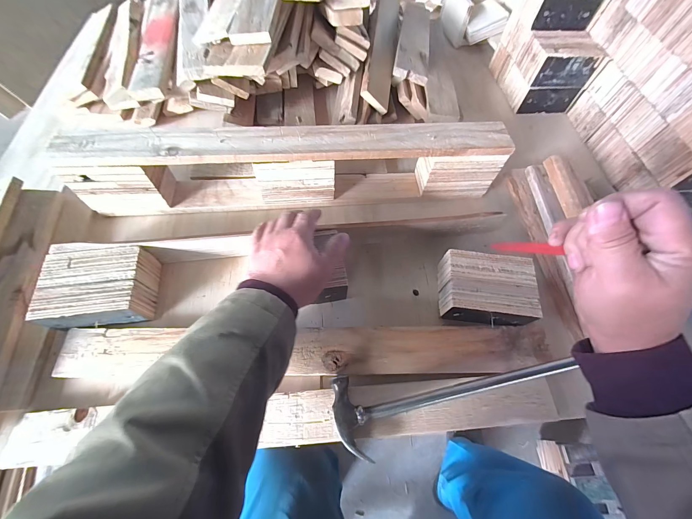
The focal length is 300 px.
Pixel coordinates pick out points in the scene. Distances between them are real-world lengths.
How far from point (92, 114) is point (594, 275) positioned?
0.88m

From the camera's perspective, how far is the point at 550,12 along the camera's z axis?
0.58 m

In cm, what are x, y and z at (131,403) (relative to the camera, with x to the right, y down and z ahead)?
(-15.5, 10.4, 21.7)

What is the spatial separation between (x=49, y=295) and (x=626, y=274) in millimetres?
606

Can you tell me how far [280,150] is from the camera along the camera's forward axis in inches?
16.72

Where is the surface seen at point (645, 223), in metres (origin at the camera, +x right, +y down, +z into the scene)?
(0.216, -0.026, 0.216)

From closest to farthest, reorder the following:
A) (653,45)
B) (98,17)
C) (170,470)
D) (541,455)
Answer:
(170,470), (653,45), (98,17), (541,455)

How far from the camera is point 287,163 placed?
1.448 feet

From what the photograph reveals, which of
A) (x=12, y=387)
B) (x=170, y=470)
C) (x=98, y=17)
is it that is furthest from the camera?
(x=98, y=17)

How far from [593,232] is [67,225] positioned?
0.69m

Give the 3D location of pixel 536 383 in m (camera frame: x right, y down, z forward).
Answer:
(0.258, 0.167, 0.405)

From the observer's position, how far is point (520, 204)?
53.0 cm

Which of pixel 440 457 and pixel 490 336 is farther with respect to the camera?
pixel 440 457

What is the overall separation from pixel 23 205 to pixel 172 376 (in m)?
0.47

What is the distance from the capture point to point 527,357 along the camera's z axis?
0.41 metres

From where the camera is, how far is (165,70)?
1.710 ft

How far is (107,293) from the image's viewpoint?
0.39m

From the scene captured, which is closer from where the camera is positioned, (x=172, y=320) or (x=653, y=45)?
(x=172, y=320)

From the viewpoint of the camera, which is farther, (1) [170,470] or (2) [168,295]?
(2) [168,295]

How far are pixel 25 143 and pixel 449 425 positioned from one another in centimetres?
91.6

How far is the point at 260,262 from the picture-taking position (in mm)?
355

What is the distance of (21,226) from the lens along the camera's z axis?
17.93 inches

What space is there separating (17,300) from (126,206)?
0.612ft
